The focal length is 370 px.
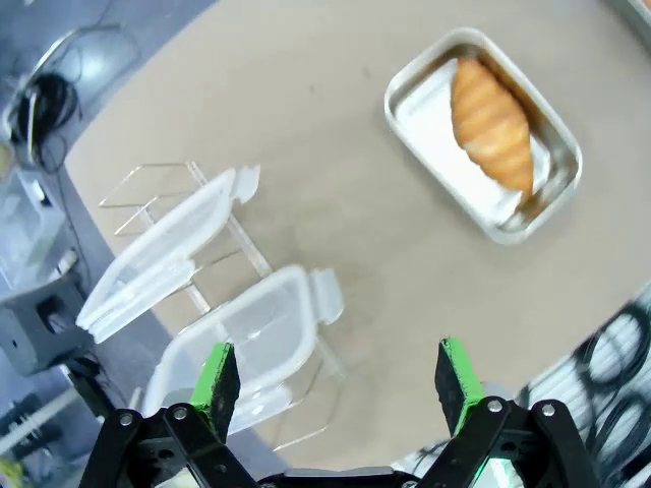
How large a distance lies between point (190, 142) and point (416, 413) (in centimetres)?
41.5

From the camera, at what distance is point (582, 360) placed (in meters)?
0.490

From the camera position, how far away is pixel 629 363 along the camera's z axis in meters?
0.456

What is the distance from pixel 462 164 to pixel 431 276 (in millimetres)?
121

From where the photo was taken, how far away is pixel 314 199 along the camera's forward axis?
0.380 meters

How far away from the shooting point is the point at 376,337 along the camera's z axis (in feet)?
1.302

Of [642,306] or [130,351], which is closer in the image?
[642,306]

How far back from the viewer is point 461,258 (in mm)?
370

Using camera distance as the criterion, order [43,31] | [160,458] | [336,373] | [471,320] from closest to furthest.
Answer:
[160,458] < [471,320] < [336,373] < [43,31]

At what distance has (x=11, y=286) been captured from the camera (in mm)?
1455

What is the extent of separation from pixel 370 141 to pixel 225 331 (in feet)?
0.821

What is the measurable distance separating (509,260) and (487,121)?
0.496ft

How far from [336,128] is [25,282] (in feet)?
6.485

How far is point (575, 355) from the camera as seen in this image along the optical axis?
1.651 ft

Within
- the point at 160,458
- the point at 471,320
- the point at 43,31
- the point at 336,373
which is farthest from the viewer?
the point at 43,31

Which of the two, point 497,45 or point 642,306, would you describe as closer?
point 497,45

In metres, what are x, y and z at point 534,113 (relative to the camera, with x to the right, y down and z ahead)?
(0.202, -0.129, 0.303)

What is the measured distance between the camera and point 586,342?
1.586 feet

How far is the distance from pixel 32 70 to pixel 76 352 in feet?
4.870

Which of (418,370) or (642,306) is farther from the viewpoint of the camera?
(642,306)

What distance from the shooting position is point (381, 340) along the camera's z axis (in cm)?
39.7

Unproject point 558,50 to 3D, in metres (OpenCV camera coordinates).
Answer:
(0.262, -0.220, 0.315)

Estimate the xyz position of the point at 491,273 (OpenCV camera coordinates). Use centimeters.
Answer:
(17.7, 3.1, 36.9)
